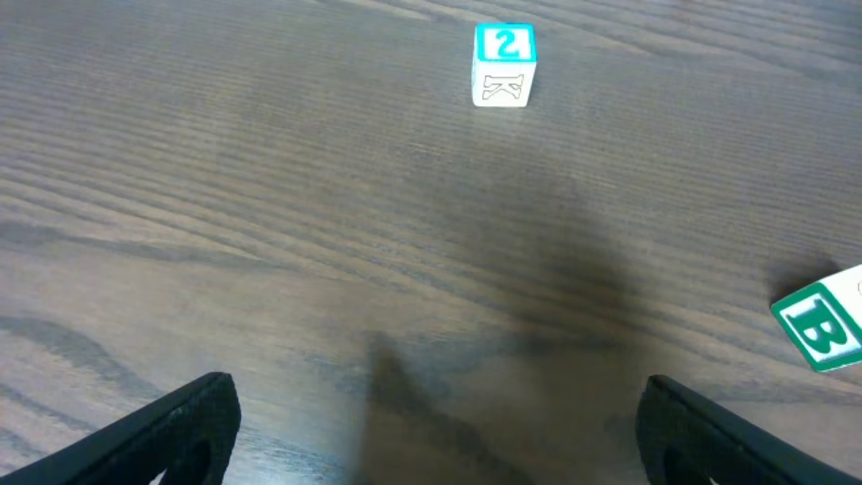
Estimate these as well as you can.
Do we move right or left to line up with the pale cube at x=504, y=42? right
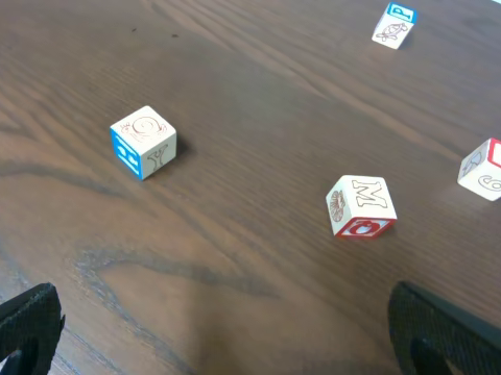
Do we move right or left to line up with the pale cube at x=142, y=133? left
